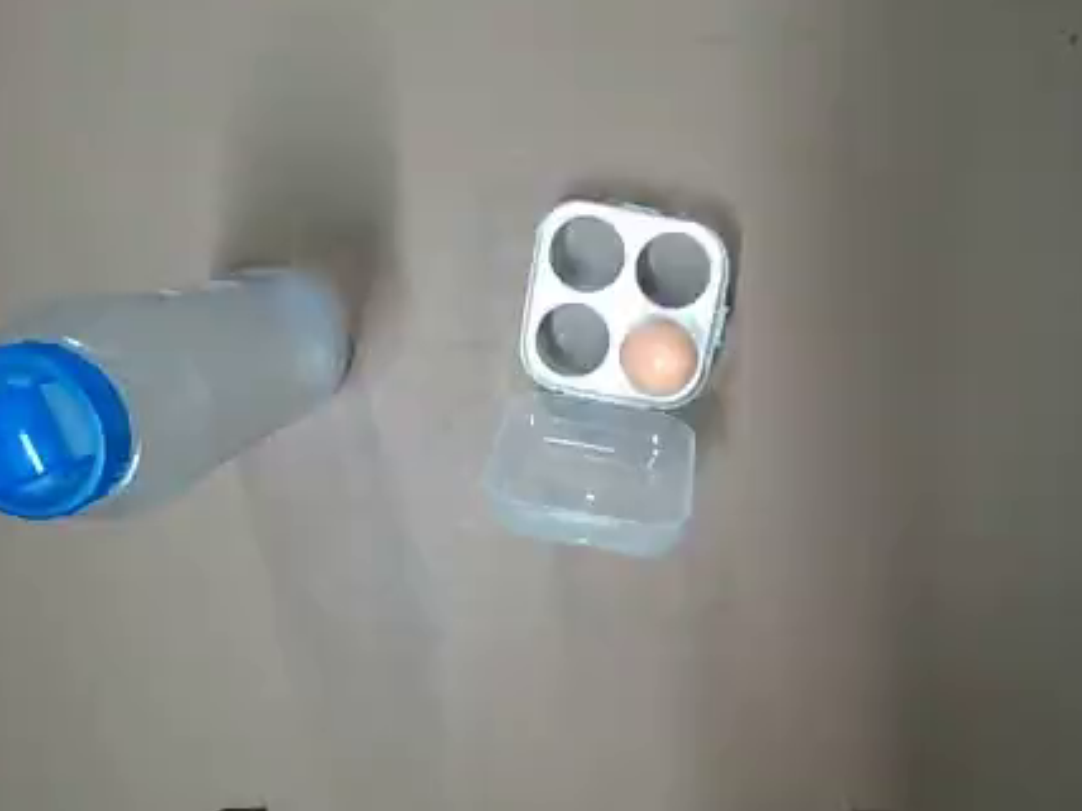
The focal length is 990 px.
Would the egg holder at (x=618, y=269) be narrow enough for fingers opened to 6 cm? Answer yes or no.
no

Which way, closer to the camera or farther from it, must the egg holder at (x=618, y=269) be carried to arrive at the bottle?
closer

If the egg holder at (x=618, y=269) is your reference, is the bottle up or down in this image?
down

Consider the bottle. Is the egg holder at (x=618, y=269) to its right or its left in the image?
right

